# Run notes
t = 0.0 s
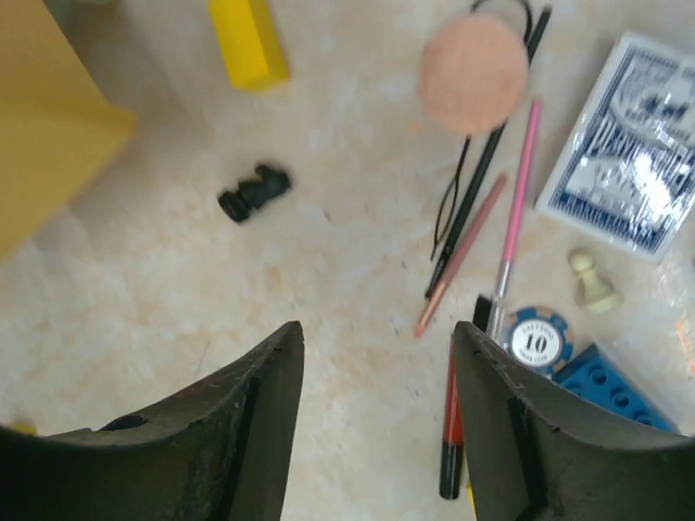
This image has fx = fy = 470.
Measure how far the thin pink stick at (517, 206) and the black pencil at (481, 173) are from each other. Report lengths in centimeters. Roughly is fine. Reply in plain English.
Close to 3 cm.
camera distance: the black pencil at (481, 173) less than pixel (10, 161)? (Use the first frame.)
no
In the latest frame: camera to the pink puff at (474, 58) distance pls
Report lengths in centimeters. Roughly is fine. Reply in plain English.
The depth is 24 cm.
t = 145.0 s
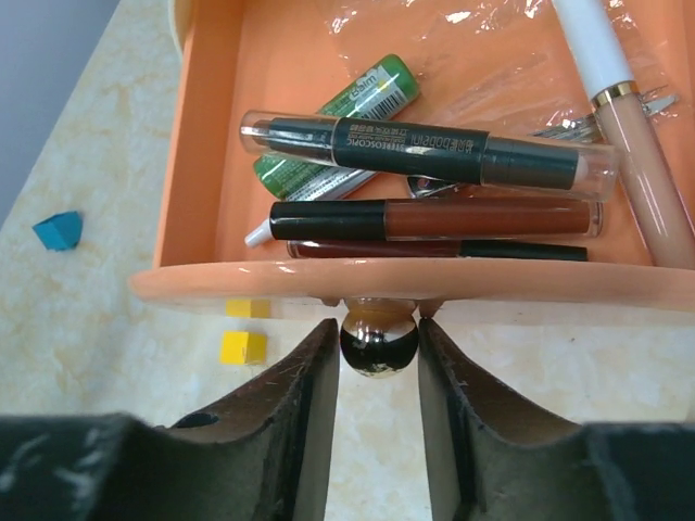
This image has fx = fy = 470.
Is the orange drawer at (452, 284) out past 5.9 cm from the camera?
yes
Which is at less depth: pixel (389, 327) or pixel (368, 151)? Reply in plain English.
That would be pixel (389, 327).
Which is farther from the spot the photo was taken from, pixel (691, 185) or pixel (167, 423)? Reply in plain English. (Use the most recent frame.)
Pixel (167, 423) is deeper.
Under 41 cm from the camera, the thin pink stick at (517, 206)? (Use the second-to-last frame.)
yes
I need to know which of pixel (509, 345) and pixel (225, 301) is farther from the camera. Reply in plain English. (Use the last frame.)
That's pixel (509, 345).
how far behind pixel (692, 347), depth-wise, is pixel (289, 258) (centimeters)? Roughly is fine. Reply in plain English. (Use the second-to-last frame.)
Something like 8 cm.
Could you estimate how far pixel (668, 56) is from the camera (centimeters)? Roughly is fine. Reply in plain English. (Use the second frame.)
That's 14 cm.
